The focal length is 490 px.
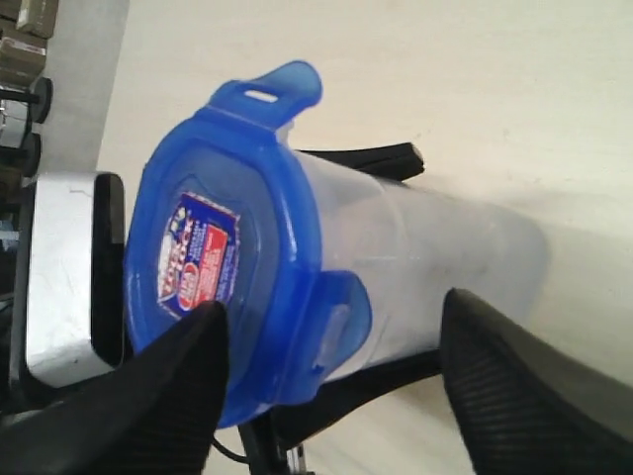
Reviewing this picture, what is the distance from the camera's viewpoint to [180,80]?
51.6cm

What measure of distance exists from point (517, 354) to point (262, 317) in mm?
55

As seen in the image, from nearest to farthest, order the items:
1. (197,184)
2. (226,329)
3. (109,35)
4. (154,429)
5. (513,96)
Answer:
(154,429), (226,329), (197,184), (513,96), (109,35)

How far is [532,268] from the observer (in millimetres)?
246

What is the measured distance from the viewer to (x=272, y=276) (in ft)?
0.365

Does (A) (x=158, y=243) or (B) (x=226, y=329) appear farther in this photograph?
(A) (x=158, y=243)

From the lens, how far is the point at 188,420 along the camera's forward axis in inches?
3.51

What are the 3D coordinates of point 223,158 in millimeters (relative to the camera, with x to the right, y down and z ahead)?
(-24, -15, 127)

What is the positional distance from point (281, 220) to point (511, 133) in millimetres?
198

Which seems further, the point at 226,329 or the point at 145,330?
the point at 145,330

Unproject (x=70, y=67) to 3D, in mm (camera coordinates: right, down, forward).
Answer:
(-1100, -670, 2208)

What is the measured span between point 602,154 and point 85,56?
2.289 meters

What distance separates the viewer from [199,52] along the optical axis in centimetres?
49.7

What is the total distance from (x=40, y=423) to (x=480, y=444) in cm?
7.7

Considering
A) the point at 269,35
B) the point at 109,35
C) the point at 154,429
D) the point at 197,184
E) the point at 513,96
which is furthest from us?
the point at 109,35

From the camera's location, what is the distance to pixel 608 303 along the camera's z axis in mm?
226

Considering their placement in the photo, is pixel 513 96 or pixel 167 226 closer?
pixel 167 226

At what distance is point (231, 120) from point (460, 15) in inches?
8.74

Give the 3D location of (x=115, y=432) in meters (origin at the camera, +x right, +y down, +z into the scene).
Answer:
(-0.025, 0.027, 0.061)

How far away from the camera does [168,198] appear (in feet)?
0.484

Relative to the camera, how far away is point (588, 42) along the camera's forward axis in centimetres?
24.3

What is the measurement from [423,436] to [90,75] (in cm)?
216.4

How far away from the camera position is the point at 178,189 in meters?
0.144
